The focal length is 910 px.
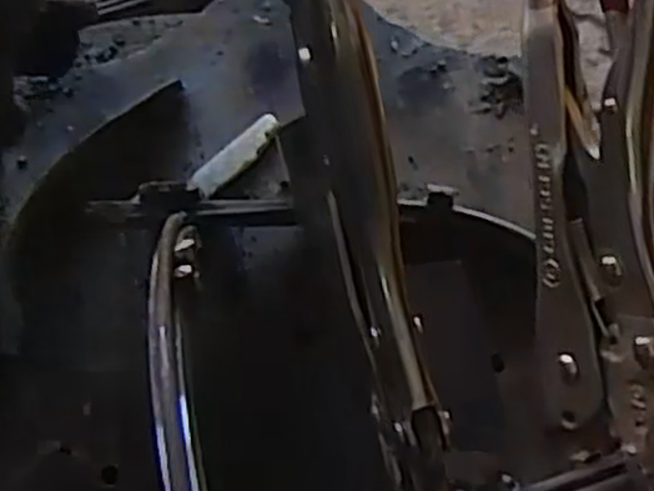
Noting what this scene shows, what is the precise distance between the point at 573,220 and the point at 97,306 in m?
0.20

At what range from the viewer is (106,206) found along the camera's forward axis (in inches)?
13.82

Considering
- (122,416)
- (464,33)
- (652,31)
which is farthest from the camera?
(464,33)

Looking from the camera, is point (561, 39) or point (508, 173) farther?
point (508, 173)

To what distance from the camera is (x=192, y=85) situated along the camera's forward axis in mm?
391

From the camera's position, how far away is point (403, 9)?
1.29 metres

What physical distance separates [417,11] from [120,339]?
1.02 m

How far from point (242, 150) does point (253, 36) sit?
53 millimetres

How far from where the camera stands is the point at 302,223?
371mm

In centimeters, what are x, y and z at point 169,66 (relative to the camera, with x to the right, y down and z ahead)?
(-6.9, -7.8, 39.4)

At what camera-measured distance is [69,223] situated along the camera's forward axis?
381 millimetres

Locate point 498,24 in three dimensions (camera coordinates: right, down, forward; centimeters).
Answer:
(24.8, -32.0, 130.3)

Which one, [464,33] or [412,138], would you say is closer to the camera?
[412,138]

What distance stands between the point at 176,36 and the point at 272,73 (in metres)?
0.05

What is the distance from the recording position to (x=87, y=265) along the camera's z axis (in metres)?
0.38

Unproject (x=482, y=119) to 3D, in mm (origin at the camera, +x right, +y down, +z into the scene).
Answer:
(67, -54, 388)

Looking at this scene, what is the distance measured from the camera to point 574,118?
0.889 feet

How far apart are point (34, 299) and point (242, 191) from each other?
0.319 feet

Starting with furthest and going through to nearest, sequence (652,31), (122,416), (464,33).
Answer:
(464,33)
(122,416)
(652,31)

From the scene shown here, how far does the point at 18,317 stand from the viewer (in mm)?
374

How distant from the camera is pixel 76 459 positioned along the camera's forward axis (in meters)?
0.38

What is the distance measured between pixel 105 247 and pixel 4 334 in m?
0.05

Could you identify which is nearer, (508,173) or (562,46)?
(562,46)
